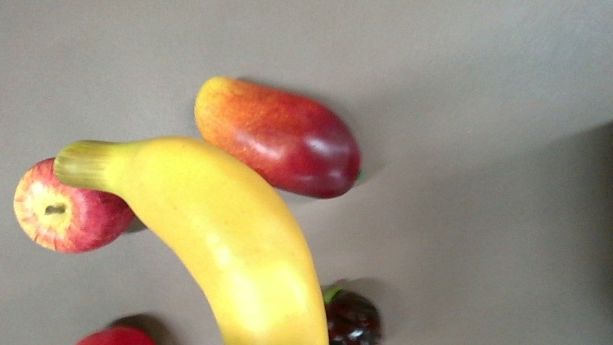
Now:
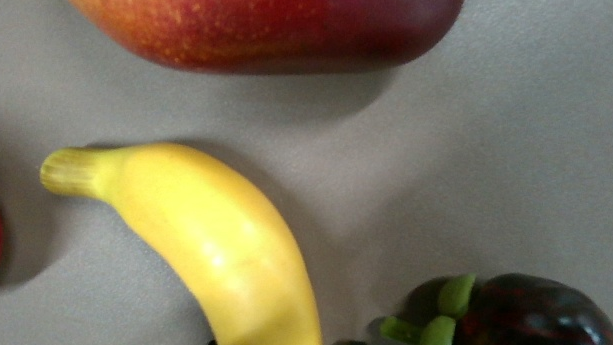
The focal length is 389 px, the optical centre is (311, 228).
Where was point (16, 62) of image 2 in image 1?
[164, 135]
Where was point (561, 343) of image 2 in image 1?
[354, 323]
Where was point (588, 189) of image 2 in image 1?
[406, 265]
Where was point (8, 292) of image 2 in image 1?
[125, 235]
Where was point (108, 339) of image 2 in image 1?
[167, 270]
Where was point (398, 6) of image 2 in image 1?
[325, 187]
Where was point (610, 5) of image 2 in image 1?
[431, 190]
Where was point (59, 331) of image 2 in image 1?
[144, 260]
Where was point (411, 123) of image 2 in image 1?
[334, 214]
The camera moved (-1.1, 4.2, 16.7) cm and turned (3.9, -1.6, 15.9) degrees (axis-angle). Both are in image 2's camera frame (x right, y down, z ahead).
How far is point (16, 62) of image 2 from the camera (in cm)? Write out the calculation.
Match in image 1: (164, 135)
Lens distortion: small
Corrected for the turn = (164, 135) rotated by (-3.9, 1.6, -15.9) degrees = (162, 204)
Shift in x = 162 - 16 = 146 px
Pixels from centre = 162 - 311 = -149 px
Depth = (focal length · move right - pixels from centre · move ahead) / shift = (389 · (-1.1) - (-149) · 16.7) / 146 = (-427.9 - (-2488.3)) / 146 = 2060.4 / 146 = 14.1 cm
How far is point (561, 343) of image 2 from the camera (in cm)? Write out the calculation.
Match in image 1: (354, 323)
Lens distortion: small
Corrected for the turn = (354, 323) rotated by (-3.9, 1.6, -15.9) degrees = (394, 334)
Shift in x = 394 - 561 = -167 px
Pixels from centre = 394 - 311 = 83 px
Depth = (focal length · move right - pixels from centre · move ahead) / shift = (389 · (-1.1) - 83 · 16.7) / (-167) = (-427.9 - 1386.1) / (-167) = -1814 / (-167) = 10.9 cm
